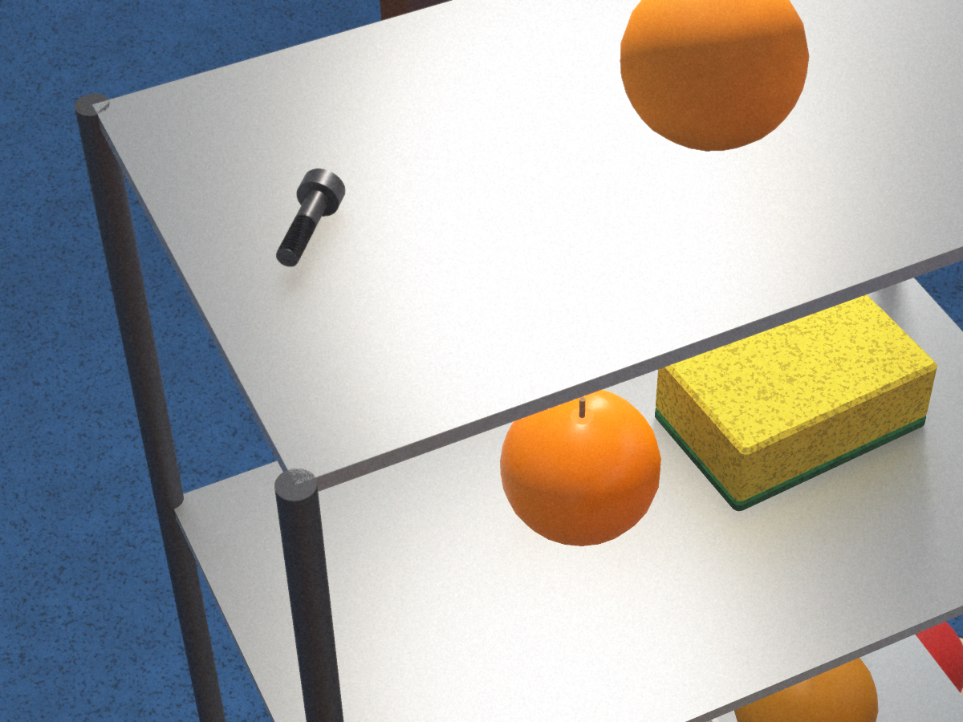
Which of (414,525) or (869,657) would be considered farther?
(869,657)

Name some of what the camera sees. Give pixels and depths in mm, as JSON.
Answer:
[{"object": "bolt", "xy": [314, 204], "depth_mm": 670}]

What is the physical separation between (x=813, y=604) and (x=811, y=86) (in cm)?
23.3

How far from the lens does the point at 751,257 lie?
665mm

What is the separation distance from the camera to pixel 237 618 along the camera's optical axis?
0.840m

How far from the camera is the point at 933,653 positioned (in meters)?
1.289

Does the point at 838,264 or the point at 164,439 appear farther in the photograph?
the point at 164,439

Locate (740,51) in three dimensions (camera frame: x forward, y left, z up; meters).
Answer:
(0.660, -0.086, 0.102)

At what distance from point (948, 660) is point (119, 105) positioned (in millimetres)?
767

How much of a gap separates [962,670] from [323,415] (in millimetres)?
794

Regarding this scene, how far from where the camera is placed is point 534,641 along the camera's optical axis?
0.830 meters

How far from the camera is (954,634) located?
1.310 metres

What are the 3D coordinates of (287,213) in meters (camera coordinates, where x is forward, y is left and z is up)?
(0.683, 0.066, 0.050)

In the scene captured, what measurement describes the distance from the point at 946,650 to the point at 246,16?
2.327 m

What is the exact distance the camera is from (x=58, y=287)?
9.583 ft

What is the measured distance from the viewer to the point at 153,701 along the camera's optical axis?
2415 mm

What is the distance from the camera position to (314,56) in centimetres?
74.4

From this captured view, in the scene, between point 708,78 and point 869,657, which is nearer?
point 708,78
